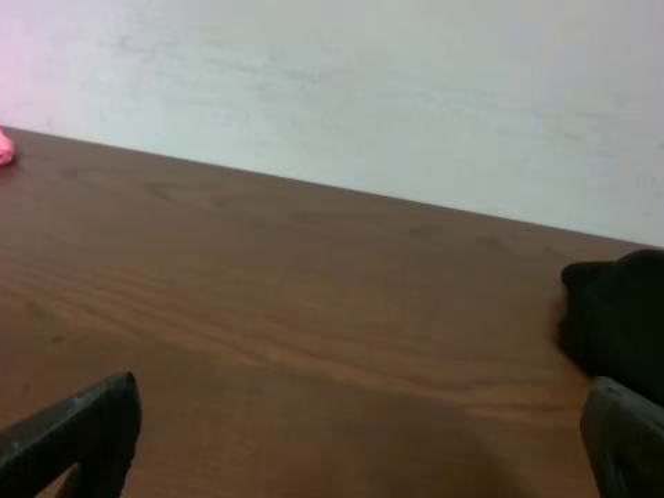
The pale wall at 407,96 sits 55cm from the camera.
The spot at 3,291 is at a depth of 38cm.
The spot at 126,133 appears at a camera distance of 66cm.
